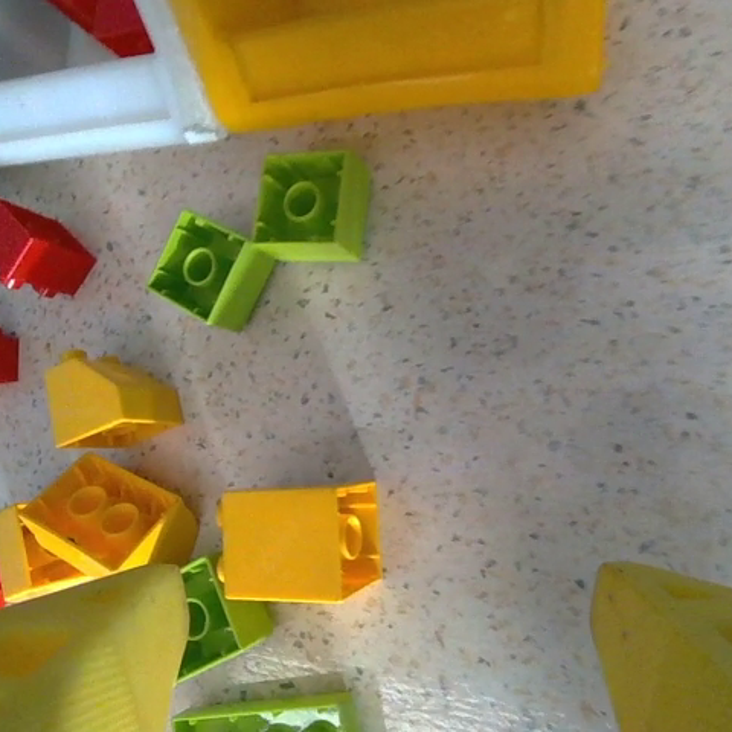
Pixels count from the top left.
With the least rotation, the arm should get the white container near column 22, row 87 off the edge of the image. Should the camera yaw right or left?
Right
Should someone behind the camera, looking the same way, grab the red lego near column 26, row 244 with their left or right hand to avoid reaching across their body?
Left
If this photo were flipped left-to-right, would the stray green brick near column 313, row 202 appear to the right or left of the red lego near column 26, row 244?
Left
